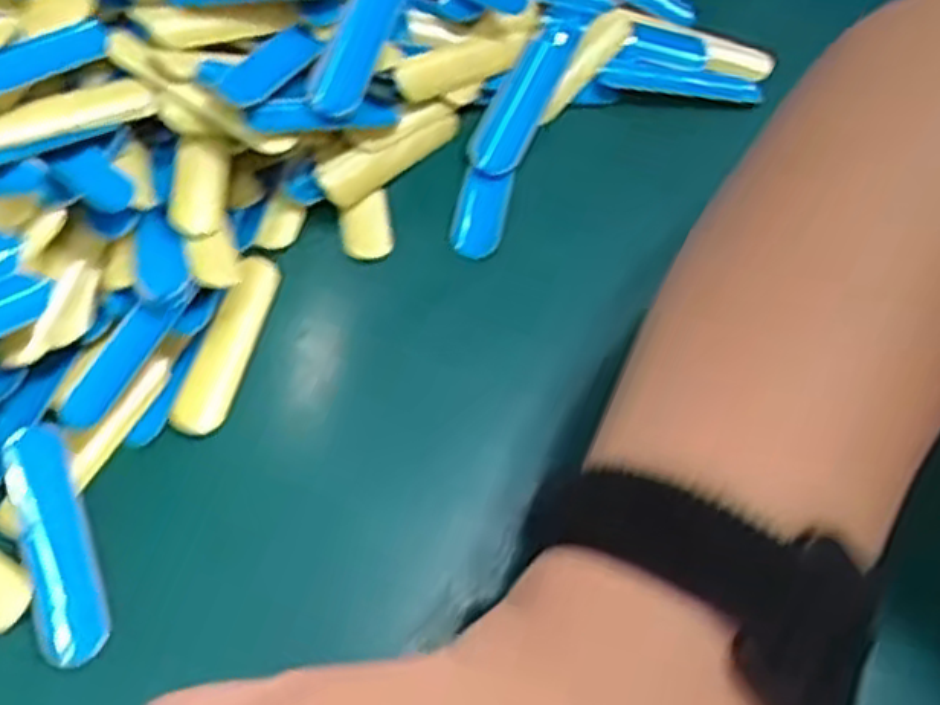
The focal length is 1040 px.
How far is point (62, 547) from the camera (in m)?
0.259
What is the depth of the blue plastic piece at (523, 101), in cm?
37.2
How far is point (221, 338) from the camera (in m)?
0.299
